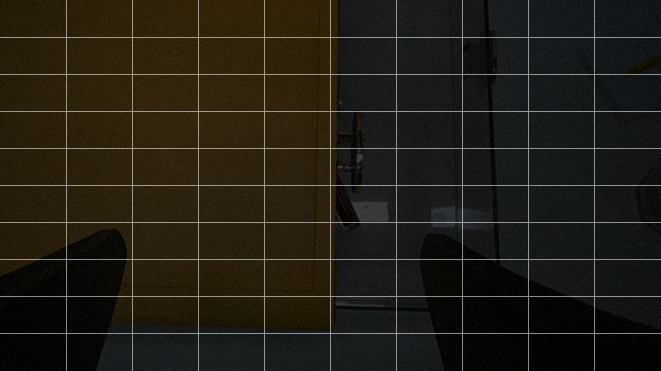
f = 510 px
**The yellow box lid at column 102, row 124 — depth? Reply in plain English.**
The distance between the lens and the yellow box lid at column 102, row 124 is 222 mm.

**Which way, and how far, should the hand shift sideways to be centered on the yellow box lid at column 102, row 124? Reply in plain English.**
The side-to-side move that centers the gripper on the yellow box lid at column 102, row 124 is 78 mm left.

